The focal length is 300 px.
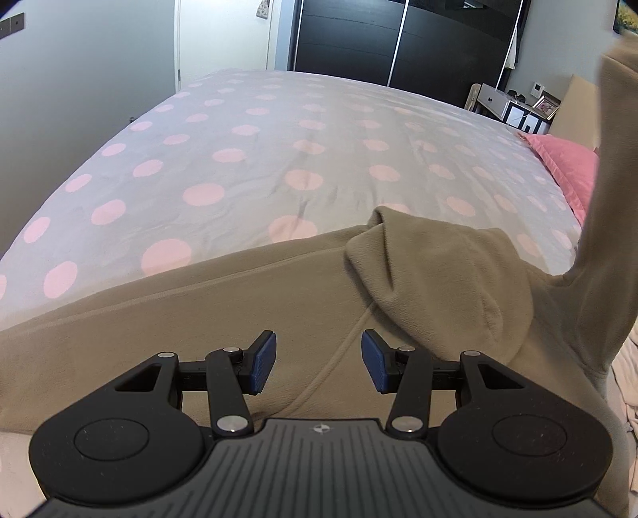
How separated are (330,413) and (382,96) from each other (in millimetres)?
1209

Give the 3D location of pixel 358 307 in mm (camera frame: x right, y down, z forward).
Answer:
(42, 47, 342)

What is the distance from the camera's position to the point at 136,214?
41.8cm

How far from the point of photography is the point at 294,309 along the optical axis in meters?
0.326

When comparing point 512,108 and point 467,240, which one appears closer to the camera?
point 467,240

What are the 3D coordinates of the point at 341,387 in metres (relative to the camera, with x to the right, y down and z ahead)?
(0.018, 0.116, 0.269)

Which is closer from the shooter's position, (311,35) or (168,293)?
(168,293)

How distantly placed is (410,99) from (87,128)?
5.642ft

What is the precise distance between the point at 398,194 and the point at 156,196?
452 mm

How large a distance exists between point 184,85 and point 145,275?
7.846 feet

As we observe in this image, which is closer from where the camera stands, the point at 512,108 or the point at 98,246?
the point at 98,246

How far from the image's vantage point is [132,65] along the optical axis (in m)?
1.312

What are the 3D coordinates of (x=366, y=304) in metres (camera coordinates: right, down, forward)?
(0.051, 0.045, 0.346)

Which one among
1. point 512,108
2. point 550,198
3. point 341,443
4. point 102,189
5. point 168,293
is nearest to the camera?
point 341,443

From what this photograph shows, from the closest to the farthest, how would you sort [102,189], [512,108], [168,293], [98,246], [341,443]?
[341,443] < [168,293] < [98,246] < [102,189] < [512,108]

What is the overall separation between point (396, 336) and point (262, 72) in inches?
51.76

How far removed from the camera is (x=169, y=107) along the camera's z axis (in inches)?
30.35

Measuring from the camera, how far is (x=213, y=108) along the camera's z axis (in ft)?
2.550

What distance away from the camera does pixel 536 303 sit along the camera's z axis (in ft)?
1.157

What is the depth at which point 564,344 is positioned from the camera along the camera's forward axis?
0.314 m

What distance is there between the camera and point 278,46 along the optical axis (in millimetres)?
1754

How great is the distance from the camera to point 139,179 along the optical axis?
489 mm

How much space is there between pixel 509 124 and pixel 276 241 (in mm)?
1763
